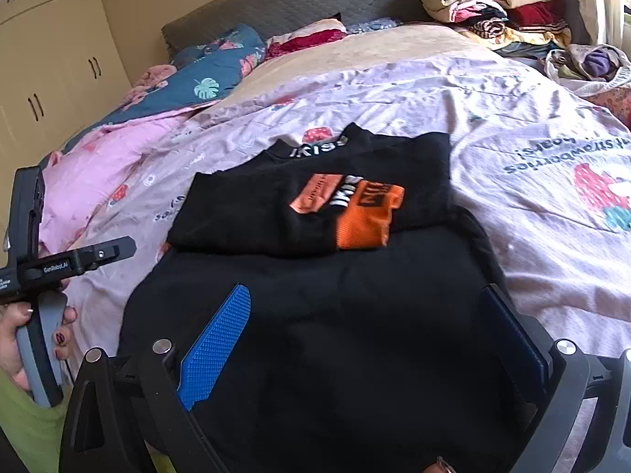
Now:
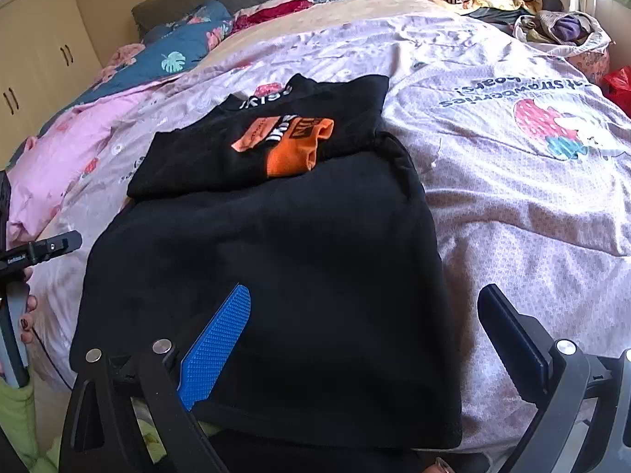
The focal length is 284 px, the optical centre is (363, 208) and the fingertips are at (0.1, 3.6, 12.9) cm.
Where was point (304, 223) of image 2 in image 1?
[388, 310]
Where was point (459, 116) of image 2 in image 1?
[526, 187]
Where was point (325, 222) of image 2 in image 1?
[411, 311]
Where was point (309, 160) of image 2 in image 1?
[383, 234]
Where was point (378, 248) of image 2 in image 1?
[465, 338]
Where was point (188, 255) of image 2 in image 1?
[254, 331]
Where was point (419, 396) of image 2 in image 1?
[493, 464]
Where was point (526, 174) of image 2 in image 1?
[589, 252]
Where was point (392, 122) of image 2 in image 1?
[462, 192]
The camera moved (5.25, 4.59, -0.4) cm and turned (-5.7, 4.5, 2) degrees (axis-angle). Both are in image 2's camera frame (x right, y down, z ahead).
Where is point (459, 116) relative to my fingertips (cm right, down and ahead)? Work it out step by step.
Same point in image 1: (526, 187)
Lens distortion: too large to triangulate
Depth by eye ≈ 30.2 cm
Right of the camera ≈ 11.1 cm
Down from the camera ≈ -10.5 cm
From the fingertips = (right, down, depth) − fingertips = (11.1, -10.5, 30.2) − (0.1, 3.6, 12.9) = (11.0, -14.1, 17.3) cm
Is that point where the fingertips would close? no
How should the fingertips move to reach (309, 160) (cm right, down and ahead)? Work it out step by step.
Same point in image 1: (383, 234)
Lens distortion: small
Corrected for the turn = (383, 234) rotated by (5.7, -4.5, -2) degrees = (361, 205)
Parallax in x = 361 − 309 = 52 px
Pixels from centre = 361 − 363 = -2 px
Depth = (focal length × move right − pixels from centre × move ahead) ÷ parallax = (284 × 5.25 − (-2) × (-0.4)) ÷ 52 = (1491 − 0.8) ÷ 52 = 1490.2 ÷ 52 = 28.7 cm
Right of the camera ≈ -5.7 cm
Down from the camera ≈ -5.0 cm
From the fingertips = (right, down, depth) − fingertips = (-5.7, -5.0, 28.7) − (0.1, 3.6, 12.9) = (-5.8, -8.6, 15.8) cm
Is that point where the fingertips would close? no
